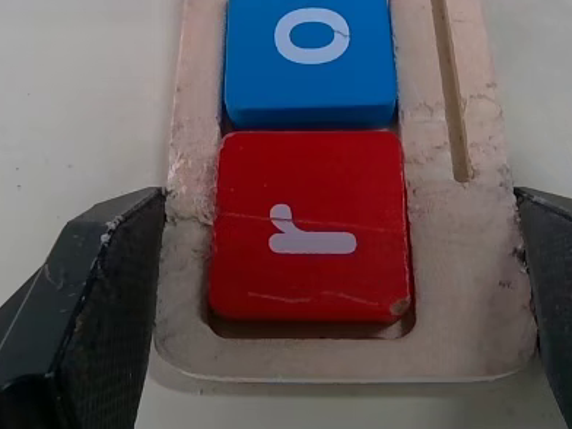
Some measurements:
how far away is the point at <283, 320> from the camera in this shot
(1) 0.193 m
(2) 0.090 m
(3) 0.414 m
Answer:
2
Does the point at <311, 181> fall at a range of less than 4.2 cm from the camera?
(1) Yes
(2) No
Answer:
2
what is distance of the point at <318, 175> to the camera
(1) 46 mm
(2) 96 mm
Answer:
2
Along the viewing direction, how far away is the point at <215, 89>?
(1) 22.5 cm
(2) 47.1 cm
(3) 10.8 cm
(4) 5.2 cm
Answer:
3
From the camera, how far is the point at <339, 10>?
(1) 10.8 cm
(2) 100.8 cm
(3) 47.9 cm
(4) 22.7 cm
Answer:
1
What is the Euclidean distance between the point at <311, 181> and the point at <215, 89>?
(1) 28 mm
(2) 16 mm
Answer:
1
